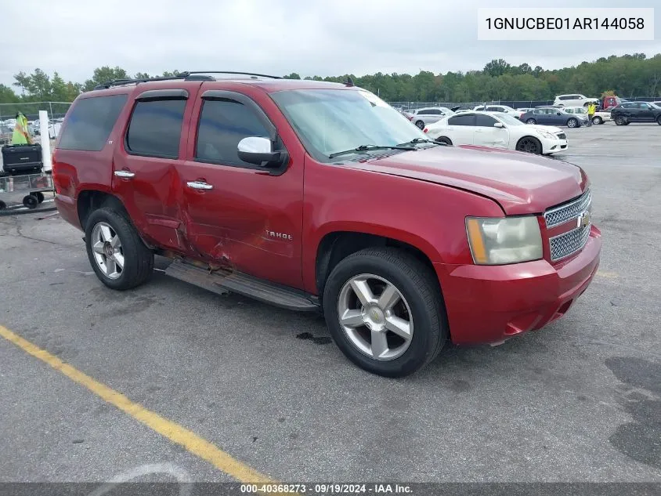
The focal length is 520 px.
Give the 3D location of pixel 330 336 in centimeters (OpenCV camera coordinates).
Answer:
(0, 67, 392)

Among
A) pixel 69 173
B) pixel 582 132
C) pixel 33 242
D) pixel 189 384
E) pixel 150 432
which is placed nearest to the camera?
pixel 150 432

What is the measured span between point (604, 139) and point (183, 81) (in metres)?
24.6

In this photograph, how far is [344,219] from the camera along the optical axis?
10.6 feet

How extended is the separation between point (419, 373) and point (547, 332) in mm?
1203

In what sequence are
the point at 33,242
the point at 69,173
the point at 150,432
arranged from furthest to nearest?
the point at 33,242
the point at 69,173
the point at 150,432

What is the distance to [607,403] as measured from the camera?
3009 mm

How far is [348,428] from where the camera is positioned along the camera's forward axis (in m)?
2.87

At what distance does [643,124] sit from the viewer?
3833 centimetres

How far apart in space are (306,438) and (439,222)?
1.39 m

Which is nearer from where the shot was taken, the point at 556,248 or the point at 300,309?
the point at 556,248

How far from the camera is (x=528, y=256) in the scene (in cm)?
294

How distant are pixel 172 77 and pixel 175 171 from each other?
1.17 meters

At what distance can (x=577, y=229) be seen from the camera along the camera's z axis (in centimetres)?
333

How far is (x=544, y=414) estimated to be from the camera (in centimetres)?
294

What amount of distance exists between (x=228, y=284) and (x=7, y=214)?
7222 mm

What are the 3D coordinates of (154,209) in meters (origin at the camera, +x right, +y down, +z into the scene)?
(-1.52, -0.33, 4.50)

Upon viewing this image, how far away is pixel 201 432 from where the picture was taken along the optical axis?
113 inches

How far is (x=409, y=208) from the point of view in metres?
3.00

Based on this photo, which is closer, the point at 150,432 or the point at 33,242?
the point at 150,432

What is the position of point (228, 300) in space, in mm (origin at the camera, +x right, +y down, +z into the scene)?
(-945, 485, 4820)

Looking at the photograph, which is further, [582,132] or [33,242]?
[582,132]

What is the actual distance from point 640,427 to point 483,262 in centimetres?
120
